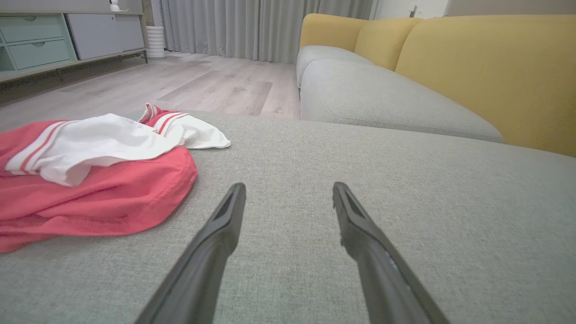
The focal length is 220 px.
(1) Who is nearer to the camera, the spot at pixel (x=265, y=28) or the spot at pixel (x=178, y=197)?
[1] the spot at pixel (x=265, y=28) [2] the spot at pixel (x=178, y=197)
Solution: 2
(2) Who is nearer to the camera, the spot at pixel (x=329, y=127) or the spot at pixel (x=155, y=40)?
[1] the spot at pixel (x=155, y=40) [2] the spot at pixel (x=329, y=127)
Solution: 2
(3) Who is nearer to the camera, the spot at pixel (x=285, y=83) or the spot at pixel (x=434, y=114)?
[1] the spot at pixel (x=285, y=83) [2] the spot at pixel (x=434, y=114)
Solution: 2
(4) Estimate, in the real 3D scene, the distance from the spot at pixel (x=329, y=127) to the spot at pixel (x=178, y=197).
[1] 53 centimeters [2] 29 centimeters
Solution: 2
